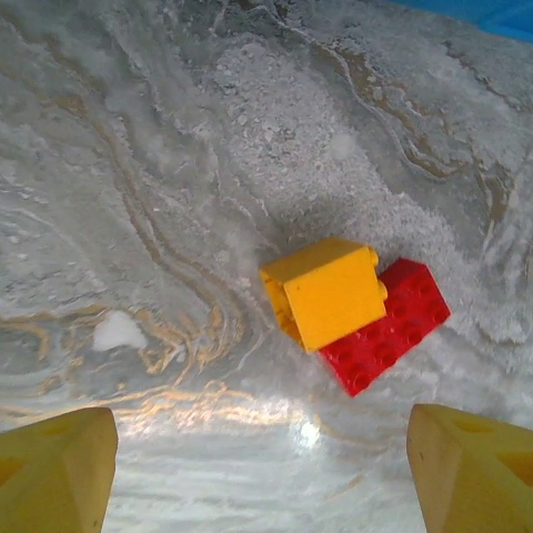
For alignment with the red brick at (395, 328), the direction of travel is right.
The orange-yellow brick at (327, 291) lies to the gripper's right.
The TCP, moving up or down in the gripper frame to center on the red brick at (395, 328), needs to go 3.9 centimeters down.
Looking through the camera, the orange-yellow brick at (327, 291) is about 17.1 centimeters away.
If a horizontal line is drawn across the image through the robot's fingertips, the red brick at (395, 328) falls above it.
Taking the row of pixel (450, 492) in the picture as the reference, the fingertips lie above it.
